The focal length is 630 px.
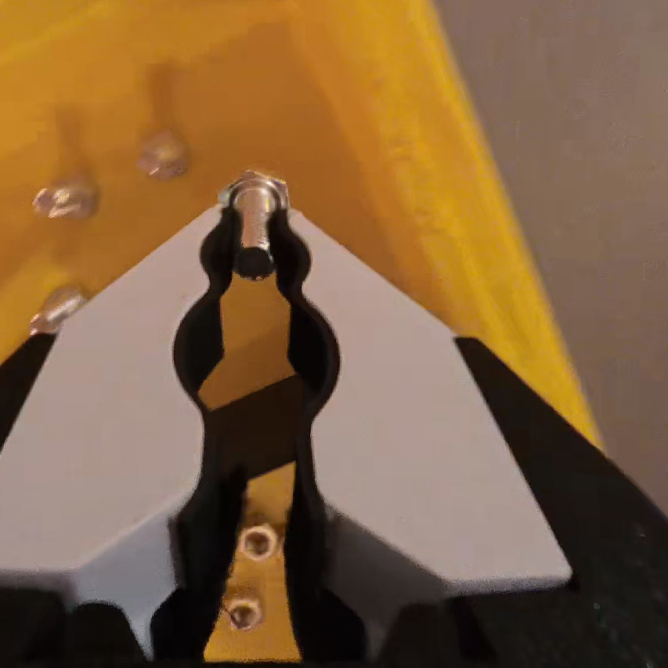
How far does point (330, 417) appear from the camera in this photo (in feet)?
0.274

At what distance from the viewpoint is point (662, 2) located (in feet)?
0.807

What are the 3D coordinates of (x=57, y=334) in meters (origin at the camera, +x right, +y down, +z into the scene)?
(-0.042, 0.000, 0.091)

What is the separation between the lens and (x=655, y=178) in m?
0.264

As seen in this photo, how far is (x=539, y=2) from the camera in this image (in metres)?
0.241

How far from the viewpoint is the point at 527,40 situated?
9.60 inches

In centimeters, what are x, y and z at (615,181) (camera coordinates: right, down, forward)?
(10.9, -6.3, 26.2)

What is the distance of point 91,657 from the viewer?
0.057m

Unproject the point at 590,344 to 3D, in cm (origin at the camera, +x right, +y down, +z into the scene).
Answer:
(10.4, 0.2, 27.9)

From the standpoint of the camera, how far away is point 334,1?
0.181m

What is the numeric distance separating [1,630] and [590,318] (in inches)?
10.17

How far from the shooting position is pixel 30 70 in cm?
17.1

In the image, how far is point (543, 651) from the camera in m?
0.064
